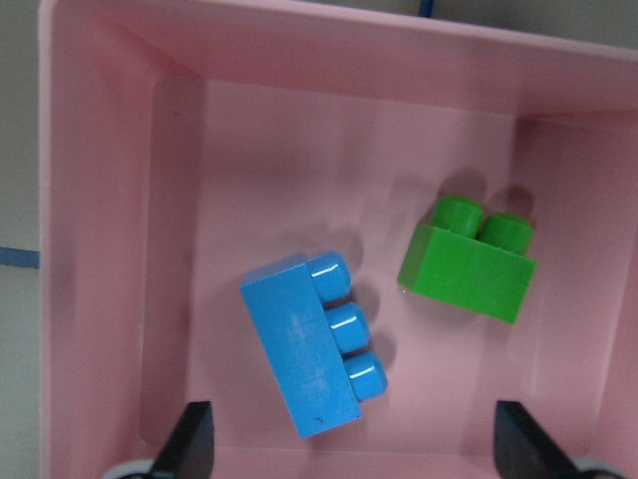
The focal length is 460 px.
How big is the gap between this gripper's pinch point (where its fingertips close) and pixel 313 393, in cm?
10.2

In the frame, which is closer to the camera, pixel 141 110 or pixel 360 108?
pixel 141 110

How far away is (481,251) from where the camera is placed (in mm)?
256

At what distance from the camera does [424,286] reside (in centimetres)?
25.6

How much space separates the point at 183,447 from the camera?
11.6 cm

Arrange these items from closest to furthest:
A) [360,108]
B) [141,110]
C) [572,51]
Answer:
1. [572,51]
2. [141,110]
3. [360,108]

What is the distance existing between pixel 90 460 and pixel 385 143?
225 millimetres

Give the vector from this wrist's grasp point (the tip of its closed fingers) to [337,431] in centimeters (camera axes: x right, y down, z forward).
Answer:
(-0.2, 6.5, 13.7)

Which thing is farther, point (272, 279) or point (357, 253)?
point (357, 253)

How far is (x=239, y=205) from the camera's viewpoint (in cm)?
27.1

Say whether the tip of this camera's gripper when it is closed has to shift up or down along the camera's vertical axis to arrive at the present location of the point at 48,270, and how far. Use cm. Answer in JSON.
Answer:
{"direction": "up", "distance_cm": 4.7}

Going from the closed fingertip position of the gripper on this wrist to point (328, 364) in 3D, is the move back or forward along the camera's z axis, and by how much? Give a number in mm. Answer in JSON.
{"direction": "forward", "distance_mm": 95}

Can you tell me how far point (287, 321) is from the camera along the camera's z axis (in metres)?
0.25

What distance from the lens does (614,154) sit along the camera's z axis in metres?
0.28

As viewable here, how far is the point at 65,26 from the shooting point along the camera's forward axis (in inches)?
6.43

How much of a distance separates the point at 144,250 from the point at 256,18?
0.15m

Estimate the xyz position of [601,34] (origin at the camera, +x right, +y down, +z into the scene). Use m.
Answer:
(0.168, -0.124, 0.276)

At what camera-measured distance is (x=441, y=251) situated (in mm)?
254

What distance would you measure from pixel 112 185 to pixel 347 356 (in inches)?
6.27

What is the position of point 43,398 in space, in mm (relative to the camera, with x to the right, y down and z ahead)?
(-107, 61, 178)

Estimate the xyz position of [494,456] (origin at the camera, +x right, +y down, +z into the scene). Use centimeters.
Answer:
(5.5, 6.9, 14.7)

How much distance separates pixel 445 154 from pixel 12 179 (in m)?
0.25

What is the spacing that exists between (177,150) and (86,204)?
0.266 feet

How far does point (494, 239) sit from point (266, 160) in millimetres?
139

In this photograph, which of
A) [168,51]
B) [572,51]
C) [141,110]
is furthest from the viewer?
[141,110]

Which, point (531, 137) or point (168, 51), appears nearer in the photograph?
point (168, 51)

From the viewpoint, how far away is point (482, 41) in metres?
0.17
